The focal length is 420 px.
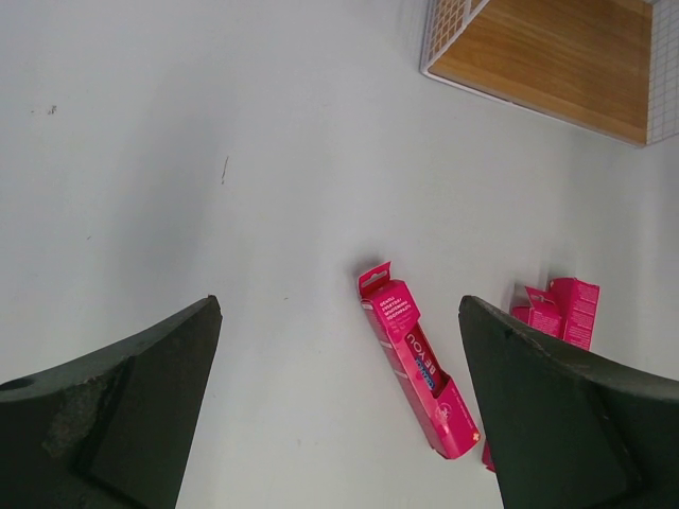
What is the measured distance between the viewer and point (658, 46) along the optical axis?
0.510 meters

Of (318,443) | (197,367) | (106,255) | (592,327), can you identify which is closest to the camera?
(197,367)

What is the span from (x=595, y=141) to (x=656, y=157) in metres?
0.096

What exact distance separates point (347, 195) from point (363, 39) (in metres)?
0.161

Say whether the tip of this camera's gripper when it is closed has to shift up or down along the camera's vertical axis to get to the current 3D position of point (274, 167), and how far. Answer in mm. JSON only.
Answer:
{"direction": "up", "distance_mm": 99}

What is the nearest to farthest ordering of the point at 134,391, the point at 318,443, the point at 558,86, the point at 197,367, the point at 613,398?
the point at 613,398
the point at 134,391
the point at 197,367
the point at 318,443
the point at 558,86

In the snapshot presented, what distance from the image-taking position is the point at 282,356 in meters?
0.360

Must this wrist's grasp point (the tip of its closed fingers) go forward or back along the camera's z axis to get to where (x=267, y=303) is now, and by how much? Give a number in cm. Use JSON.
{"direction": "forward", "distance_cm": 21.1}

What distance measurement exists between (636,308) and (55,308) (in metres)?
0.586

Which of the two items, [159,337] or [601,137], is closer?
[159,337]

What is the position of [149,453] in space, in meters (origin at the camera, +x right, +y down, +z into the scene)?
(-0.045, 0.046, 0.096)

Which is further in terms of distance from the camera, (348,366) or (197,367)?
(348,366)

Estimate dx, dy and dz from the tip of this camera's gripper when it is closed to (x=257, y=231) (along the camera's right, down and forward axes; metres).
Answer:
(-0.073, -0.040, 0.214)

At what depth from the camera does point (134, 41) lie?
0.348m

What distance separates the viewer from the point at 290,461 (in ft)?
1.159

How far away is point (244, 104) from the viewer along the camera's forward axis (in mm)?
370

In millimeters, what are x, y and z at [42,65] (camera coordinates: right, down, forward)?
(-239, -153, 327)

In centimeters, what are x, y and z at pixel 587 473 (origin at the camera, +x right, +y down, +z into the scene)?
(4.4, 3.9, 7.4)

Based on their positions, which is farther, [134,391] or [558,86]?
[558,86]

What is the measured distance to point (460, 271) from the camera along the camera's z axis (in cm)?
41.7

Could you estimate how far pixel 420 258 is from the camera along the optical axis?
406mm

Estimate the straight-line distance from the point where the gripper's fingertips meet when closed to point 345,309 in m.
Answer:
0.232

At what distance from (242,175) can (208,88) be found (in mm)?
82

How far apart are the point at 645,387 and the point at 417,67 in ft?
1.373

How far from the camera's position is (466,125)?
43.5 cm

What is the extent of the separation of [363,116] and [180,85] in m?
0.167

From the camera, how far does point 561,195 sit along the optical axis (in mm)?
463
